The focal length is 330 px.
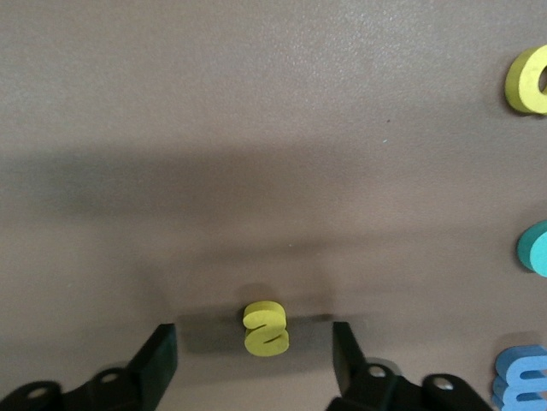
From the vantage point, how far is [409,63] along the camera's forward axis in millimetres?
126

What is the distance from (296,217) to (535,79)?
0.105 metres

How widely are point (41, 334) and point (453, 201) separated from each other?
7.67 inches

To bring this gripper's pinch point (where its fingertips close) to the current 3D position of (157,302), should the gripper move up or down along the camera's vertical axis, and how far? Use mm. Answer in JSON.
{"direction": "up", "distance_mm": 20}

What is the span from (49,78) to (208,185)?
0.070m

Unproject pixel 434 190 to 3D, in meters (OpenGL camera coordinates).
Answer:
(0.067, 0.008, -0.140)

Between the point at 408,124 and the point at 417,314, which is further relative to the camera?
the point at 417,314

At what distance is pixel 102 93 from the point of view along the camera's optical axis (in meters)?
0.125

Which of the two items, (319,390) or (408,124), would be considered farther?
(319,390)

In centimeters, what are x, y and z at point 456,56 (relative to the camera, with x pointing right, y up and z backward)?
(6.9, 5.8, -12.6)

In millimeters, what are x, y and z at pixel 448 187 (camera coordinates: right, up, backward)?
(73, 9, -140)

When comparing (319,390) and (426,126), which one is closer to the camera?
(426,126)

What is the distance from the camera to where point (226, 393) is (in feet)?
0.542

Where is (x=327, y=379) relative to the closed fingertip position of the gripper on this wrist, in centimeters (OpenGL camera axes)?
(3.6, -2.3, -0.1)

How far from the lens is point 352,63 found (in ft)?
0.411

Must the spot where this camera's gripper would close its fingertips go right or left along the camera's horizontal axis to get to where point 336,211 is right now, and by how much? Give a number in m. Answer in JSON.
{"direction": "right", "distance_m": 0.036}

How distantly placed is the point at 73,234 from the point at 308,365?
124 millimetres

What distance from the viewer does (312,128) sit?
13.1 cm

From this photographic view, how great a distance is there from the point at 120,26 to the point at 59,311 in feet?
0.405

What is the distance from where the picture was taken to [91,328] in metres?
0.152

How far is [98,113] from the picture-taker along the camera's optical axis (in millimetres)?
126

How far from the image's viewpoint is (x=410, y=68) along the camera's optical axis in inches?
4.98

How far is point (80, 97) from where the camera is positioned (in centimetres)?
12.5

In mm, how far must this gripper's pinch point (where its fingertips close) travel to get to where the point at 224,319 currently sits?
21

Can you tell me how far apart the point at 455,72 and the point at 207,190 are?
0.109 m
